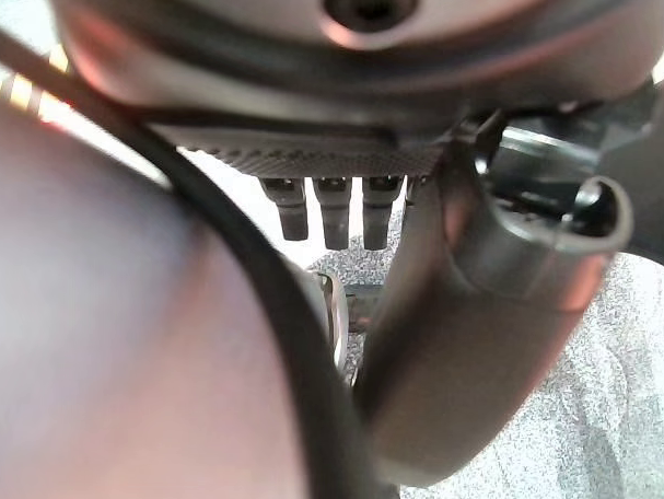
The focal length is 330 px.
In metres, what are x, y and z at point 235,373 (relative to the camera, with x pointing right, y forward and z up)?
(-0.020, 0.071, -0.027)

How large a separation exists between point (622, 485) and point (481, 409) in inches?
27.27

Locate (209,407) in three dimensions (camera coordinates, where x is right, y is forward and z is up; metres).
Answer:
(-0.024, 0.066, -0.031)

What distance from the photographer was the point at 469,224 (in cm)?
5.9

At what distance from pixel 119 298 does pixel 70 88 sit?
0.040m

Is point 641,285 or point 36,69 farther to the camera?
point 641,285

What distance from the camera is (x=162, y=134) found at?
0.219 ft

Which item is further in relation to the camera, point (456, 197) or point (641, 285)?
point (641, 285)

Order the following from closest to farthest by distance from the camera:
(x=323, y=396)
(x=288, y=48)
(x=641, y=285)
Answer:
(x=288, y=48) < (x=323, y=396) < (x=641, y=285)

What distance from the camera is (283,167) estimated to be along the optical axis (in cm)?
8.0

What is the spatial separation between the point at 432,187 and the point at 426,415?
5.7cm

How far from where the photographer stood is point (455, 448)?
8.6cm

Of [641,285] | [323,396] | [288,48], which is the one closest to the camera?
[288,48]

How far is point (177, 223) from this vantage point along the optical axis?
0.257 ft

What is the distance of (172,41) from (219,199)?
0.036 m

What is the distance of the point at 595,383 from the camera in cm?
50.6

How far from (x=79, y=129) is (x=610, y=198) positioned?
108 millimetres

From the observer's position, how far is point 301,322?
0.283ft

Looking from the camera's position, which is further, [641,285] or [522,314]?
[641,285]

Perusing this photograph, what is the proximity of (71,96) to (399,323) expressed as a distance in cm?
8.0

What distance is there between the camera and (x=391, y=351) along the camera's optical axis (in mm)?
80

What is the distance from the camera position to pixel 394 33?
0.165 feet

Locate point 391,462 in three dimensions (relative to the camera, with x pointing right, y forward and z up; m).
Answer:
(0.017, 0.092, -0.061)
